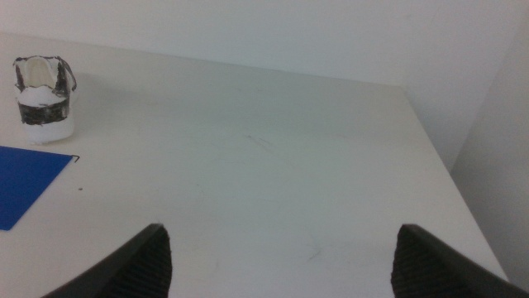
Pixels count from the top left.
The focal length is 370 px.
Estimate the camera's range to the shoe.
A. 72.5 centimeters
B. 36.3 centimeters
B
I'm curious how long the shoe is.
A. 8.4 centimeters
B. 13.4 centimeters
A
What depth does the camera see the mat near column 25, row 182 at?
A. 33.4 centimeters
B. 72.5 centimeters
A
